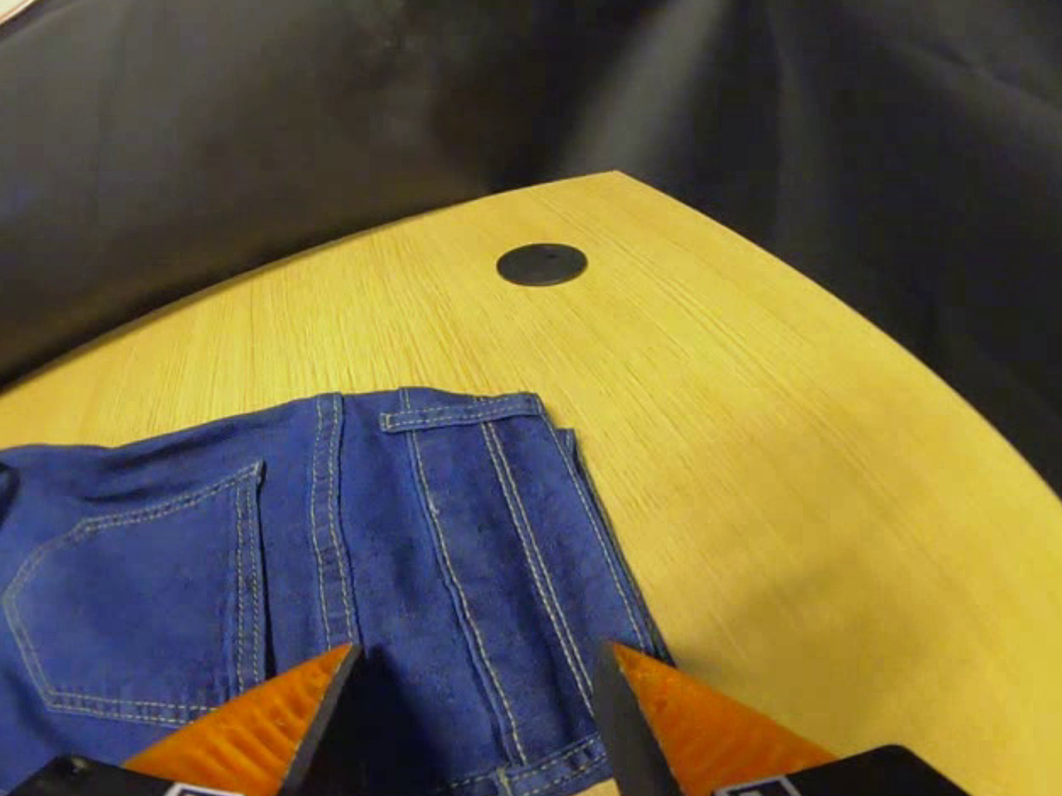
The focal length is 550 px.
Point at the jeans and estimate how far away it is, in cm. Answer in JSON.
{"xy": [409, 564], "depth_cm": 18.6}
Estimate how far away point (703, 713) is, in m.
0.10
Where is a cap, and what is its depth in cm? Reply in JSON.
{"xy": [541, 263], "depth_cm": 34.5}
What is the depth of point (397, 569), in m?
0.18
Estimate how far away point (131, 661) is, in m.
0.16
